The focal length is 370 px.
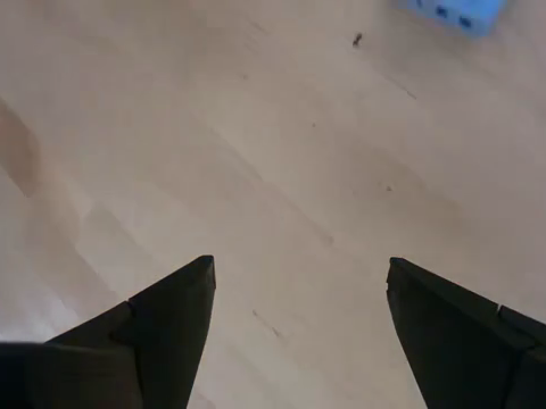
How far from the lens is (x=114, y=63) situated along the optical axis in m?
0.225

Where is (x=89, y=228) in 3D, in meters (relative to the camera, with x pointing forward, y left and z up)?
(0.257, 0.131, -0.017)

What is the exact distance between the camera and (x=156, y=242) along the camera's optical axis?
0.768 feet

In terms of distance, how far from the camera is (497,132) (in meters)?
0.151

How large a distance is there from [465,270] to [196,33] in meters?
0.180

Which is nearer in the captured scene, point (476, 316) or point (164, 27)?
point (476, 316)

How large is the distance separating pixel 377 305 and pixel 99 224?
189mm

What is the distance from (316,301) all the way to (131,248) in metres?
0.130

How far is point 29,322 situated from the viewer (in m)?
0.305

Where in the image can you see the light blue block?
(461, 15)

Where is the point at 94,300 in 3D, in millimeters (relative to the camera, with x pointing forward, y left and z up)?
(267, 132, -71)

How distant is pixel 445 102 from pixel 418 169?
0.030m

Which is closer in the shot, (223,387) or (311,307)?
(311,307)

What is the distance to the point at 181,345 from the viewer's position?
3.02 inches

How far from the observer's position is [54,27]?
24.2cm

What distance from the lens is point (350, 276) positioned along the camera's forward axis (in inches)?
7.31

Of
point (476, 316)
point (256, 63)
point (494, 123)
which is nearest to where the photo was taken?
point (476, 316)

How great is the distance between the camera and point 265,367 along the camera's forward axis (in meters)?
0.214
